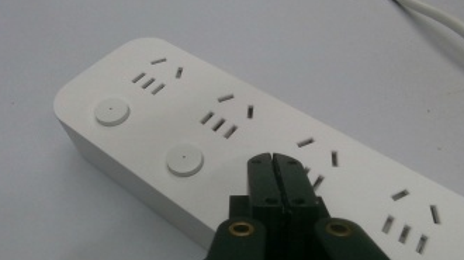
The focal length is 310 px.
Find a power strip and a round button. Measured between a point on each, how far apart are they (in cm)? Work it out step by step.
Power strip: pixel (238, 135), depth ~ 13.0 cm
Round button: pixel (184, 160), depth ~ 12.1 cm
Offset in the image plane ~ 2.4 cm
Depth offset = 13.0 - 12.1 = 0.9 cm
Total distance = sqrt(offset in the image plane**2 + depth offset**2) = sqrt(2.4**2 + 0.9**2) = 2.6 cm
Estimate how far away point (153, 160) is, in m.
0.12
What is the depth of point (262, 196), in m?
0.08
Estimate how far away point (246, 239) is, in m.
0.07
